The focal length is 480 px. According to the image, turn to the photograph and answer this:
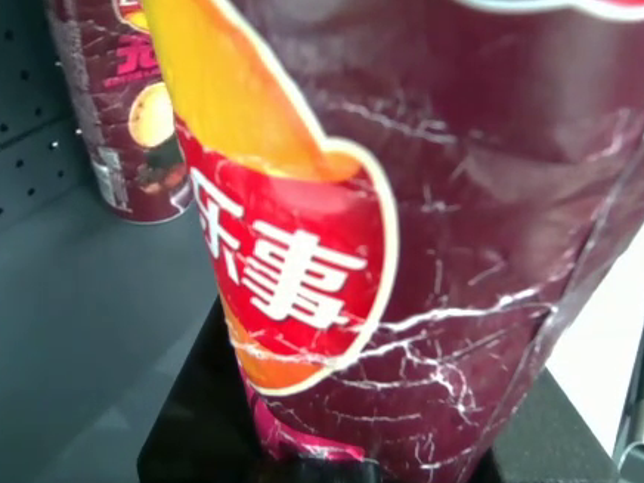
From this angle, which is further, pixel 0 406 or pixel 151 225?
pixel 151 225

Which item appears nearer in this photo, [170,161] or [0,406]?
[0,406]

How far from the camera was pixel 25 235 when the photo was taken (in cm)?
31.0

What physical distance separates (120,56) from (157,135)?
56 mm

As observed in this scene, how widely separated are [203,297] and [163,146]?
0.10 metres

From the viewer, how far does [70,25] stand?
0.24 meters

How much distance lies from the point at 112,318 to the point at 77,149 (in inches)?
5.16

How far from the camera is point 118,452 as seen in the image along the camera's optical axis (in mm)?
232

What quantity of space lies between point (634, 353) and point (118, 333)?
1.628ft

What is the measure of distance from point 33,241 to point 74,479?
161 mm

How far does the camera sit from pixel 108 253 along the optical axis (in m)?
0.32

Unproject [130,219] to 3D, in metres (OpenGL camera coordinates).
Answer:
(-0.136, 0.016, -0.340)

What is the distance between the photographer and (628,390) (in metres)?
0.47

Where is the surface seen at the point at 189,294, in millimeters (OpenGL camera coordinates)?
(-86, -34, -309)

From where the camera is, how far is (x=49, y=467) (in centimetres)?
22.2

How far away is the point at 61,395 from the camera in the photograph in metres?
0.25

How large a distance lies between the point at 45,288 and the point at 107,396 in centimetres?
8.5

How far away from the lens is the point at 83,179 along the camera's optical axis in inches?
13.87

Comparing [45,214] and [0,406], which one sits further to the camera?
[45,214]

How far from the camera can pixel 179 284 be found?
31.4 centimetres

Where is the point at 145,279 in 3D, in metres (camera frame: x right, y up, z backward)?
(-0.115, -0.025, -0.309)
